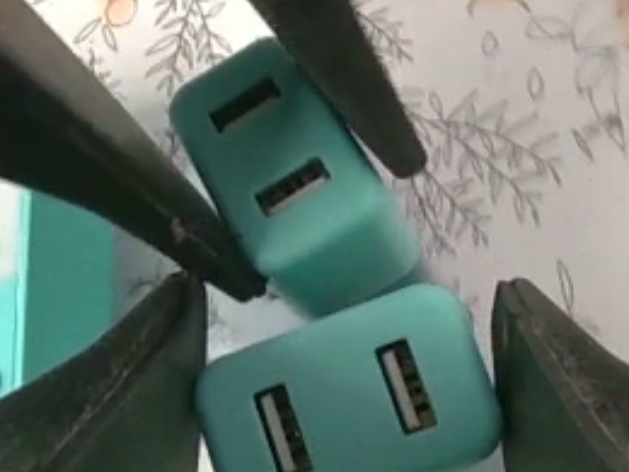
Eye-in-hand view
Prompt: What is the distance between the camera and the spot at column 240, row 102?
Response: approx. 15.7 cm

Prompt: The spot at column 274, row 202 vs the spot at column 107, row 279: is the first one farther from the camera? Write 1 for yes and 0 for no.
Response: 0

Prompt: Distance, the spot at column 547, row 267 to the spot at column 412, row 219?
Response: approx. 3.4 cm

Prompt: For this image, is the camera closer to the spot at column 547, row 267 or not, when compared with the spot at column 613, row 366? Write 1 for yes and 0 for no.
Response: 0

Prompt: camera to the spot at column 131, row 95 distance pls
Response: approx. 25.4 cm

Prompt: Give me the range from the camera to the spot at column 412, row 219.
Response: approx. 22.6 cm

Prompt: How far is the spot at column 107, row 279 located from the spot at column 131, row 95?
Response: approx. 5.7 cm

